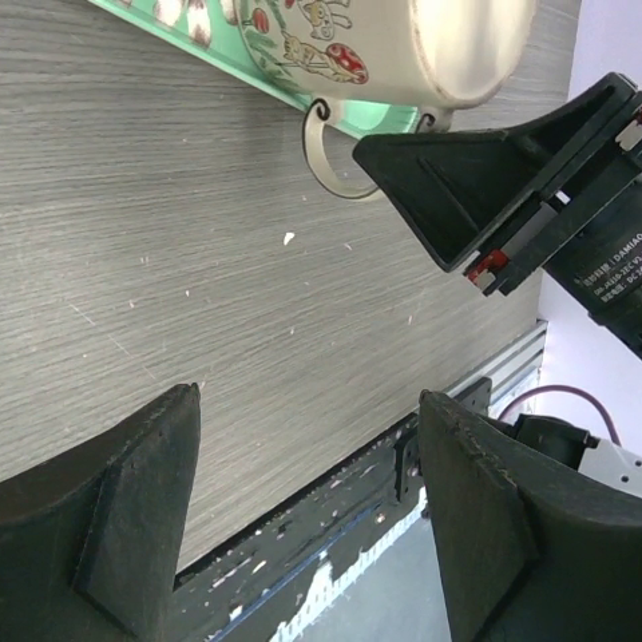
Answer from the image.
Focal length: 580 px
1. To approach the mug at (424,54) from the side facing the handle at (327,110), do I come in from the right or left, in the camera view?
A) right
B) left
B) left
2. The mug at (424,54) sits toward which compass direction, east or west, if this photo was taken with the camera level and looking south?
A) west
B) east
A) west
